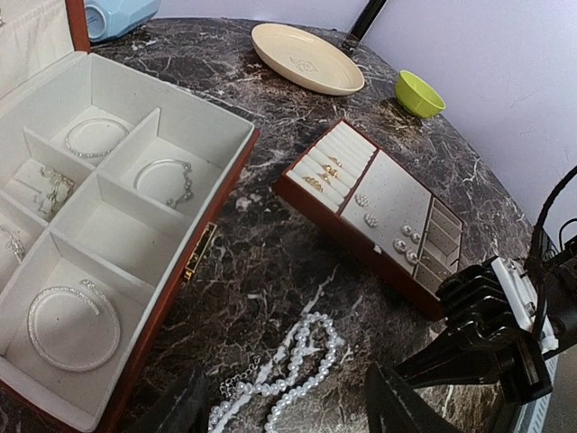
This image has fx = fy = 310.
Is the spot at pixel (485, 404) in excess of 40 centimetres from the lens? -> no
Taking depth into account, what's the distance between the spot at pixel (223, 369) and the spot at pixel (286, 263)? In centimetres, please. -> 9.9
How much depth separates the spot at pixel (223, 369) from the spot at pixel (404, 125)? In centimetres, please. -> 31.5
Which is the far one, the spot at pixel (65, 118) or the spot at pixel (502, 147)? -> spot at pixel (502, 147)
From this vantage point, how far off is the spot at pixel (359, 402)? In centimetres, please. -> 20.1
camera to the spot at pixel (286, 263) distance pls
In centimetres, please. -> 24.7
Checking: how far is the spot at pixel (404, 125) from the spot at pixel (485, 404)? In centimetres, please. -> 44.4
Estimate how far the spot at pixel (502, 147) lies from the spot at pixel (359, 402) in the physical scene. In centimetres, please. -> 70.7
